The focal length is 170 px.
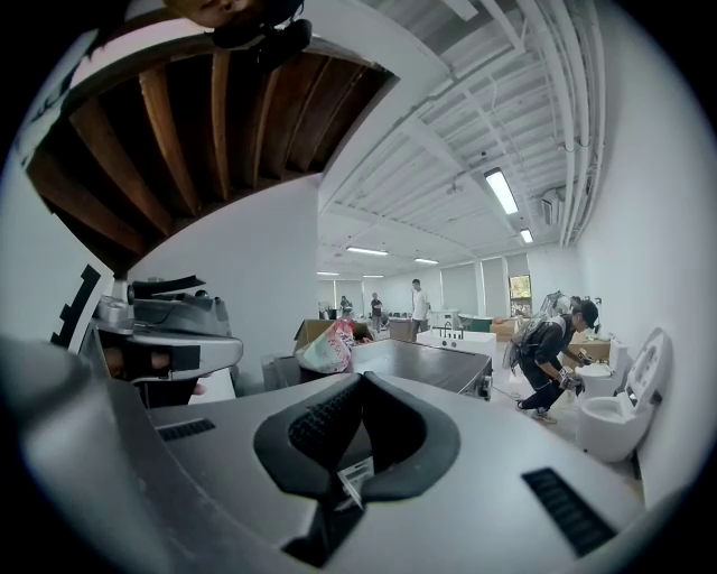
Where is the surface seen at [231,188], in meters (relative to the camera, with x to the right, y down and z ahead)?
(-1.209, -0.931, 1.213)

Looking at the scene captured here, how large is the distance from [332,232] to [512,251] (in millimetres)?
5683

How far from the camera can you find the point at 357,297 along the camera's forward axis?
5.24 m

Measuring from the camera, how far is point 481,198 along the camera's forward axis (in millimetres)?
2050

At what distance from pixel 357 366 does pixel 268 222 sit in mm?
1618

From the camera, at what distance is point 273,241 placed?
1553 mm

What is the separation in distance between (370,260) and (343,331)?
4.61 metres

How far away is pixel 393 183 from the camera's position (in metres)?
2.18

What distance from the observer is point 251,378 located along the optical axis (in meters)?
1.35

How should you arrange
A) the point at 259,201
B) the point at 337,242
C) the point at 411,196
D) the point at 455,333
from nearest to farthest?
the point at 259,201 < the point at 411,196 < the point at 455,333 < the point at 337,242

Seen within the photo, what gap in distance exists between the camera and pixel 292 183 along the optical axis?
165.2 cm

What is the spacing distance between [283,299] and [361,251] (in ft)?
9.97

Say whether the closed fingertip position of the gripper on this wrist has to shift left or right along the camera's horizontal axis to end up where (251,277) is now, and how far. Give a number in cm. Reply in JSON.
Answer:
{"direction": "left", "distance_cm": 102.1}

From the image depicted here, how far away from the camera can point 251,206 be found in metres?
1.41

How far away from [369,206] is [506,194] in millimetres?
2131

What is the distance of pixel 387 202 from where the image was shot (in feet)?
8.84

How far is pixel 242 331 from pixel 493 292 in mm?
6304

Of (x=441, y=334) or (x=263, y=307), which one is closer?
(x=263, y=307)

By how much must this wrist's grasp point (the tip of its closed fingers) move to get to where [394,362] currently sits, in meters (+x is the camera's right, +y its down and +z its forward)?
(0.132, 0.222, 0.491)

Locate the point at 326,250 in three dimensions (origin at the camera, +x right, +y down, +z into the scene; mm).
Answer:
(-917, -1010, 4358)

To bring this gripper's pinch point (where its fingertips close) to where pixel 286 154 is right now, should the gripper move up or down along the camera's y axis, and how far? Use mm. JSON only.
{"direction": "up", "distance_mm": 1211}

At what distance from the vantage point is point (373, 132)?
3.721 ft

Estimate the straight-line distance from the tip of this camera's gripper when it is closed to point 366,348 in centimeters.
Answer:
74.7

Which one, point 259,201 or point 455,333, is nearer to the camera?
point 259,201

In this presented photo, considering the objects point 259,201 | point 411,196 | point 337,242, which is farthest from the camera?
point 337,242

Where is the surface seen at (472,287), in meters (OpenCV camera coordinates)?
(3.486, -0.042, 4.790)
